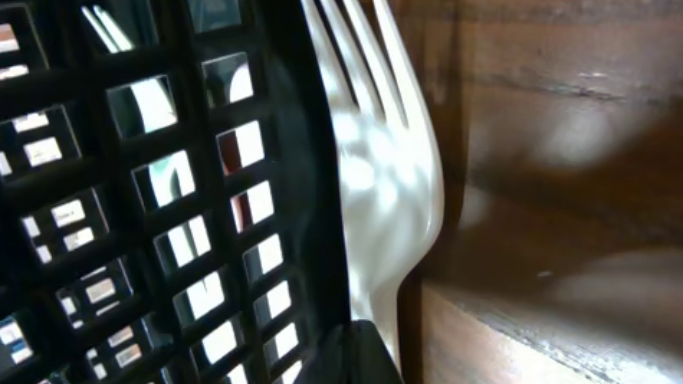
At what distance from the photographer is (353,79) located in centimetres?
8.5

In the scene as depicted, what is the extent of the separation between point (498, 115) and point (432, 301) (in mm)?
47

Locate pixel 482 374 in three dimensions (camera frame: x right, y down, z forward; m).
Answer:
(0.030, 0.039, 0.099)

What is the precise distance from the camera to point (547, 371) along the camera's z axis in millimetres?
85

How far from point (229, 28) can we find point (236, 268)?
0.04 meters

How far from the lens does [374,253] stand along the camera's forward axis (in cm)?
10.0

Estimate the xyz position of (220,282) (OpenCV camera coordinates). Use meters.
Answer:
(-0.023, 0.017, 0.090)

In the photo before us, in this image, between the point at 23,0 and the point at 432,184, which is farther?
the point at 432,184

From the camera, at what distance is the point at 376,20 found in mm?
79

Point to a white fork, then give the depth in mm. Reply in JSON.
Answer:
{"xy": [380, 145], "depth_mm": 87}

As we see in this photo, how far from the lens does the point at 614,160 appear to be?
0.06 meters

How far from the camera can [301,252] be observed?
102 mm

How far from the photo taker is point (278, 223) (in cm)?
9.6

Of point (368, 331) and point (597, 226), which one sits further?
point (368, 331)

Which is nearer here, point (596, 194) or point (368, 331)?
point (596, 194)

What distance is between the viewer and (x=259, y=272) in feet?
0.32

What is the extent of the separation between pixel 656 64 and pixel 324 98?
55mm

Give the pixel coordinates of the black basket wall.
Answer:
(107, 217)

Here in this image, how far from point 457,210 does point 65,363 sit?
6.8 cm
